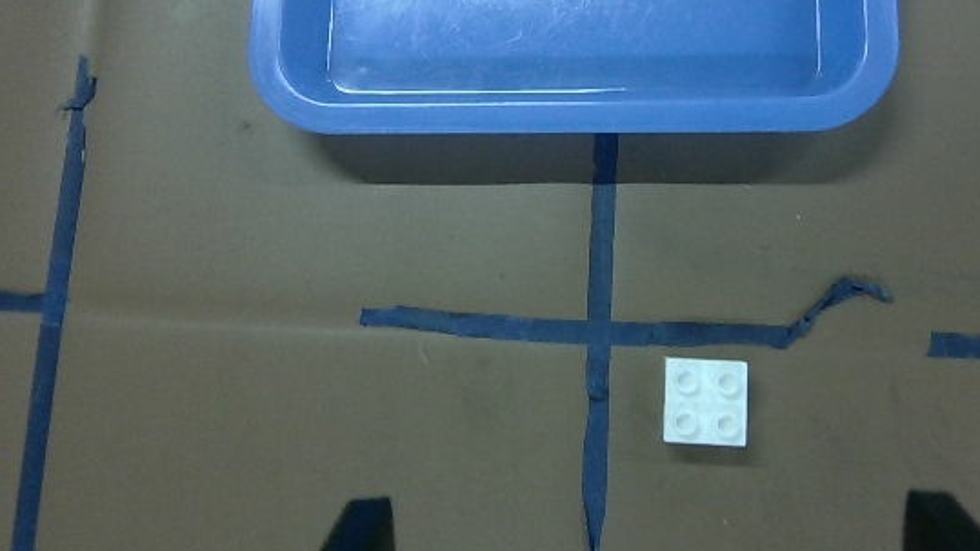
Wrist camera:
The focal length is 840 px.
the block width estimate: 3.1cm
camera-to-block distance: 32.5cm
